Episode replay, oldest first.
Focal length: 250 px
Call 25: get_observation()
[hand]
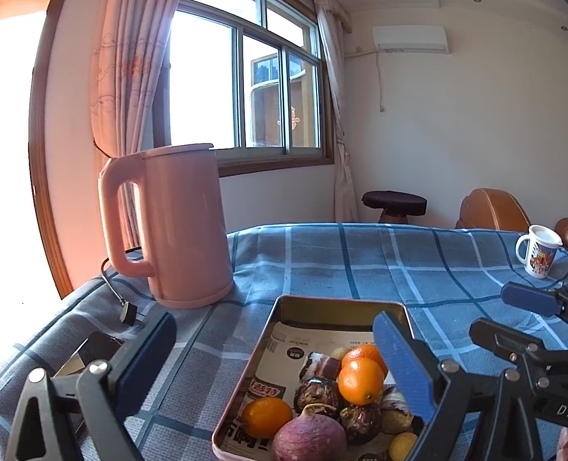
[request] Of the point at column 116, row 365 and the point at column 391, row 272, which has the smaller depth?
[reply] point at column 116, row 365
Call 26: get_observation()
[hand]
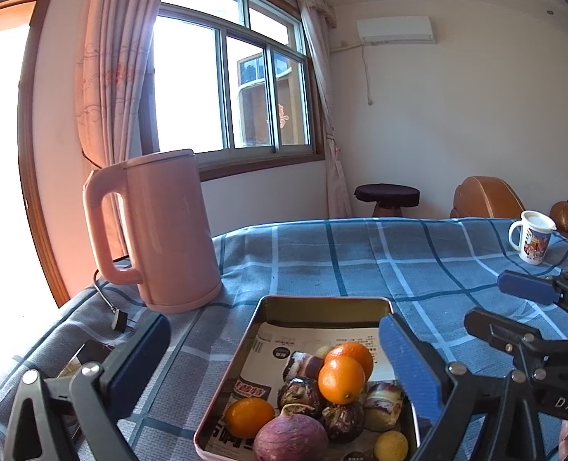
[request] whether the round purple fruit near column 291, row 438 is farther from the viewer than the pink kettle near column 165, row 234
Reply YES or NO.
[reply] NO
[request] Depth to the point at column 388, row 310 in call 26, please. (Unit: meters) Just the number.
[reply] 0.25
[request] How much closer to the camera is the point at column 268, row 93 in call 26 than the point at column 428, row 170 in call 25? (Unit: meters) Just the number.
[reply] 0.44
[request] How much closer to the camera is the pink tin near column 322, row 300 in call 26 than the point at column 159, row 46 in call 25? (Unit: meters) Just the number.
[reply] 0.43
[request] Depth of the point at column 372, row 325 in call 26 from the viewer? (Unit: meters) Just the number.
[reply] 0.28
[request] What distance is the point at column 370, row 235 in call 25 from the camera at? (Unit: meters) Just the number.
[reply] 0.48
